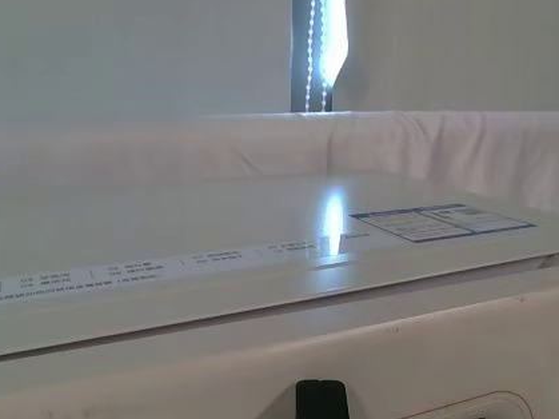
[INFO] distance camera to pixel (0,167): 413 millimeters
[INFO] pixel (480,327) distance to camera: 198 millimeters
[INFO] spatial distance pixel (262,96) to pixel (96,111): 225 millimeters
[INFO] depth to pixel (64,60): 648 millimeters
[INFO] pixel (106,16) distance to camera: 655 millimeters
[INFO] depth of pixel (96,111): 674 millimeters
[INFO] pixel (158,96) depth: 699 millimeters
